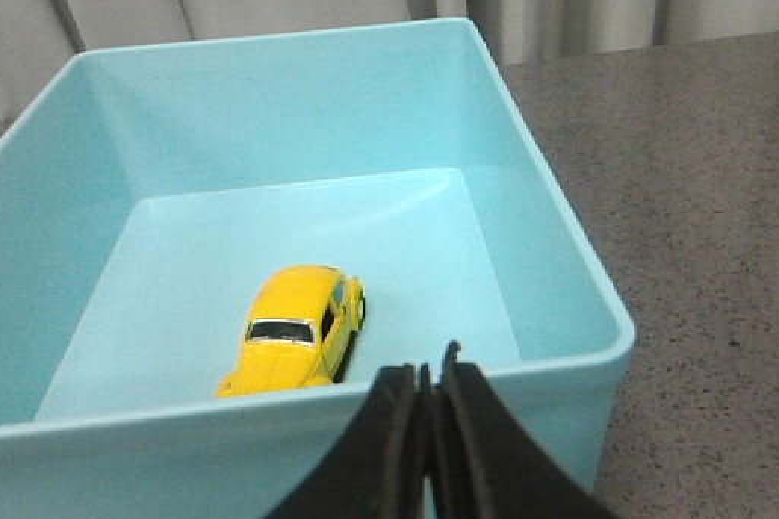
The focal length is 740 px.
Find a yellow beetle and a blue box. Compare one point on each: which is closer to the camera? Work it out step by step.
Yellow beetle: pixel (306, 315), depth ≈ 31.8 cm
Blue box: pixel (114, 236), depth ≈ 44.9 cm
Compare the depths: 31.8 < 44.9
Closer: yellow beetle
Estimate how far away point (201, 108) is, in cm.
46.5
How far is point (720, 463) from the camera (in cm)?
28.9
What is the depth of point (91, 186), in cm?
42.4
